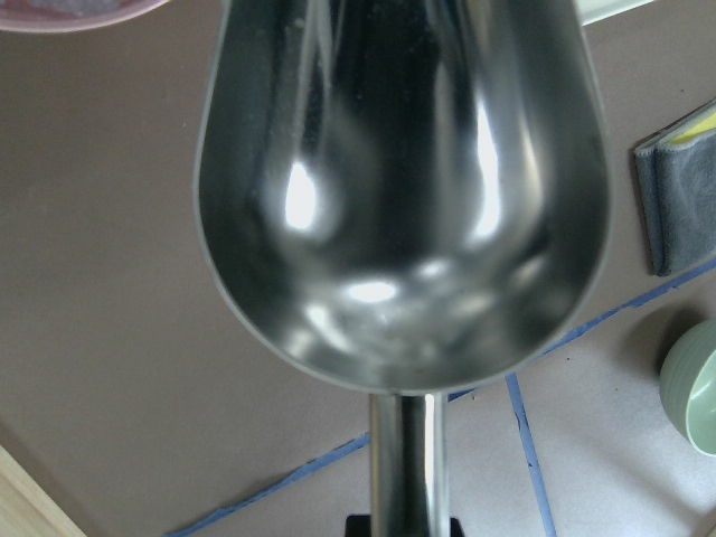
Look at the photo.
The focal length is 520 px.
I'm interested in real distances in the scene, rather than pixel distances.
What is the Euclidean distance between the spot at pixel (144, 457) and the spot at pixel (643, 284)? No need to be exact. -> 43 cm.
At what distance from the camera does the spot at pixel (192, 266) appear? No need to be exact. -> 33 cm.
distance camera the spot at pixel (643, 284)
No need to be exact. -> 46 cm.
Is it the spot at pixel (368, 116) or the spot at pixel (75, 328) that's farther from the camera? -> The spot at pixel (75, 328).
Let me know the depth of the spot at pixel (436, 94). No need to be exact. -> 13 cm.
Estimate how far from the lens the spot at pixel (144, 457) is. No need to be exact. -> 36 cm.
